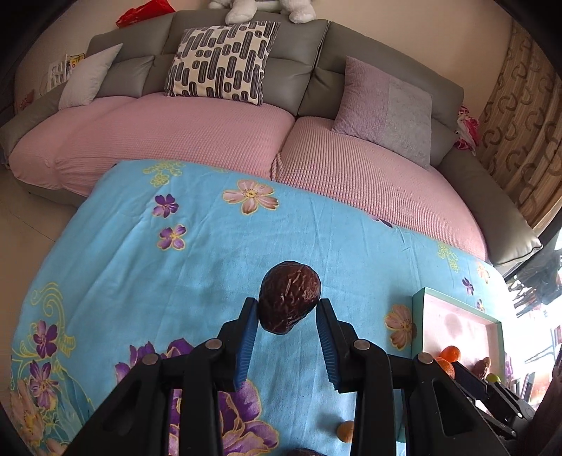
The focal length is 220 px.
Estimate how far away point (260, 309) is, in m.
0.116
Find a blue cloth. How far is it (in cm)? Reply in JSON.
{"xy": [108, 292], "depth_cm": 18.7}
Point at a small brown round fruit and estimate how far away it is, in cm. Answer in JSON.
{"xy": [346, 426], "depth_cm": 15.7}
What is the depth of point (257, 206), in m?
0.326
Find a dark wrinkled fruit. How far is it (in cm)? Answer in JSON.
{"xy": [289, 292], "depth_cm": 11.1}
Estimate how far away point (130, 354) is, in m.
0.159
